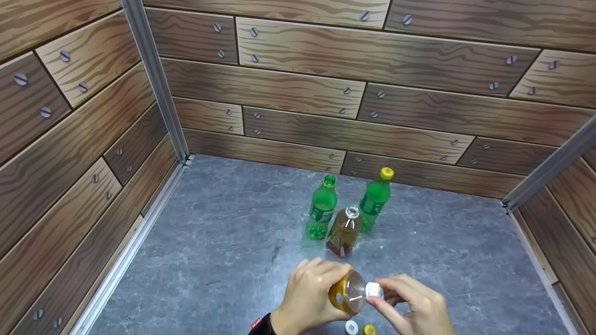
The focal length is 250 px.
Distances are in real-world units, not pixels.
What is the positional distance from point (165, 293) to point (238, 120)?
52.3cm

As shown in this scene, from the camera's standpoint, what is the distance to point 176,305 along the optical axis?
60.1 centimetres

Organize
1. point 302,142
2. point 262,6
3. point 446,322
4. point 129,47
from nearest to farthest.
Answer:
point 446,322
point 262,6
point 129,47
point 302,142

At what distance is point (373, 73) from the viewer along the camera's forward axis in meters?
0.653

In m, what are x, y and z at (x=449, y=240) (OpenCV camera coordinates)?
(0.485, 0.237, 0.761)

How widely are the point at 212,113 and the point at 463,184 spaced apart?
0.895 m

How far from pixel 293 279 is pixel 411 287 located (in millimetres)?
190

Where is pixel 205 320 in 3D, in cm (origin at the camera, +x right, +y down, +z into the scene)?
(-19.1, 36.6, 58.3)

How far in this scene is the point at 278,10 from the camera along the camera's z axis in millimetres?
584

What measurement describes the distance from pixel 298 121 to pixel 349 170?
0.891 feet

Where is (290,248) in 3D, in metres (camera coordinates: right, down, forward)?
(0.004, 0.244, 0.714)

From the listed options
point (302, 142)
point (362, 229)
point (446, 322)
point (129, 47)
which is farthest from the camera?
point (302, 142)

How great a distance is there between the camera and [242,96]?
76.4cm

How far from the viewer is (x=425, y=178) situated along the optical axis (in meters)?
0.895

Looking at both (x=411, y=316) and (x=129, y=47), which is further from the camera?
(x=129, y=47)

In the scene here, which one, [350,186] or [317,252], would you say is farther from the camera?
[350,186]

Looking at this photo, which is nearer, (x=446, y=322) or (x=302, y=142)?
(x=446, y=322)

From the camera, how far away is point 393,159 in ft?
2.744

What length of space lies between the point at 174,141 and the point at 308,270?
0.690 m

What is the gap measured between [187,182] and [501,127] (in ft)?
3.176

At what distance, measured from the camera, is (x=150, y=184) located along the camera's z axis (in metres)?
0.830

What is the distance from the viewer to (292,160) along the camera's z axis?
0.915 metres

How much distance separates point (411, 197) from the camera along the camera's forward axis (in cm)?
86.5
